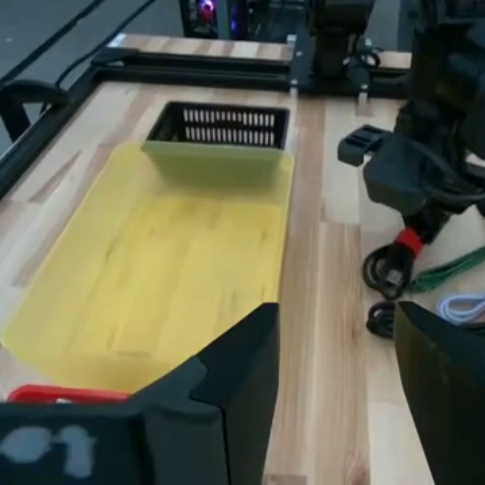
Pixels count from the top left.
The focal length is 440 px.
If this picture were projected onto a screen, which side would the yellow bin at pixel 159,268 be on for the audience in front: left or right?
Left
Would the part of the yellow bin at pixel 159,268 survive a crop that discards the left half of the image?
No
